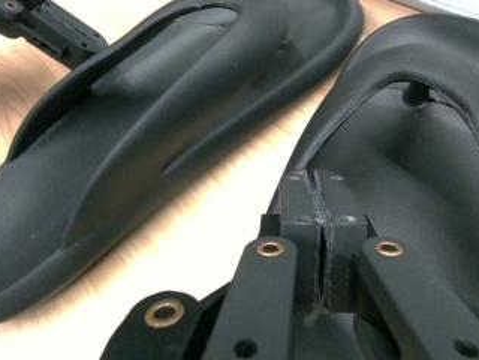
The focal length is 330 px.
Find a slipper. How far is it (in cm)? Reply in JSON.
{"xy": [162, 102], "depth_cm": 14.3}
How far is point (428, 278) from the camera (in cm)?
6.2
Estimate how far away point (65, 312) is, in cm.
16.8
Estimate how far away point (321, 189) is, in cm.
9.3
